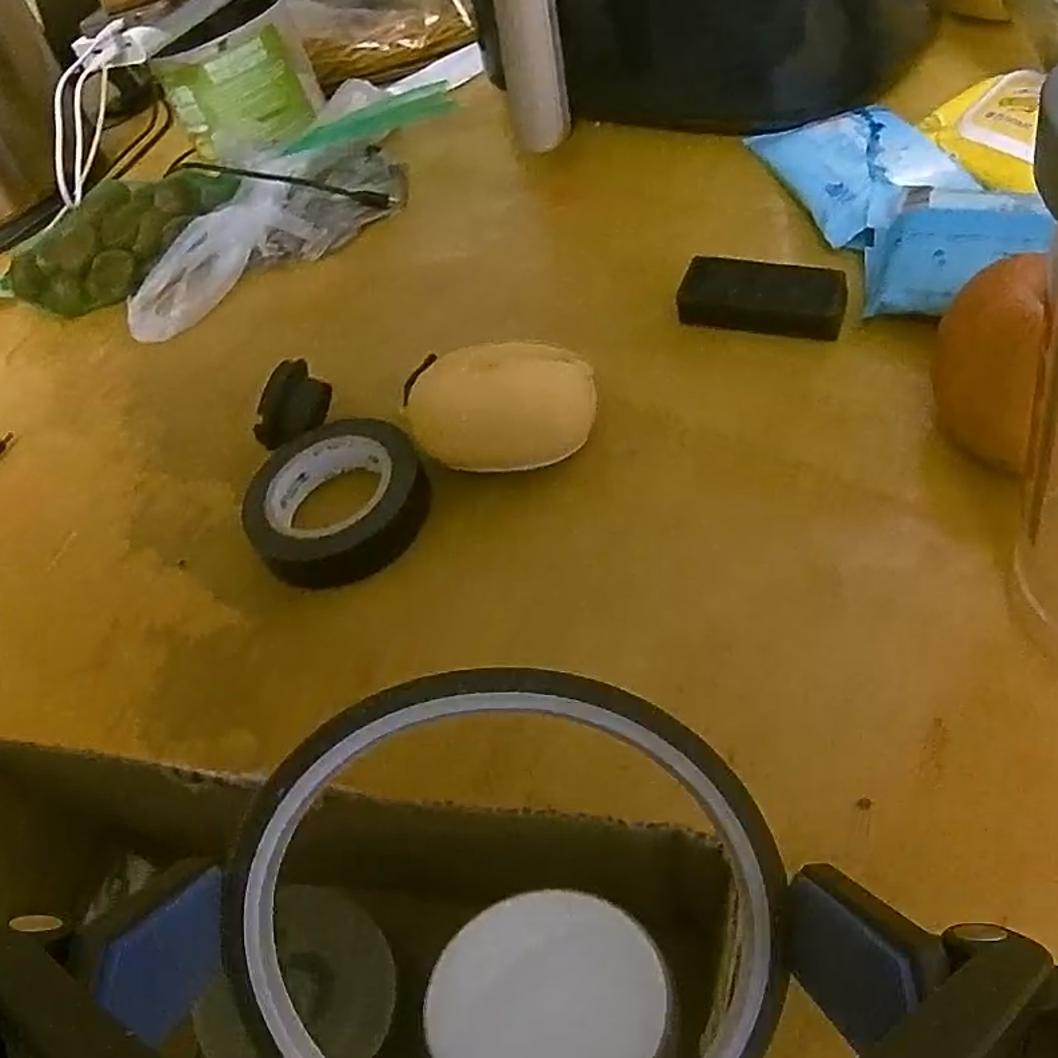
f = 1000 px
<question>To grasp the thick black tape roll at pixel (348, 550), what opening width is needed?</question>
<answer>Approximately 71 mm</answer>
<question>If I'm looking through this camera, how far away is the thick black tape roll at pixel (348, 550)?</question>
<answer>Approximately 357 mm</answer>
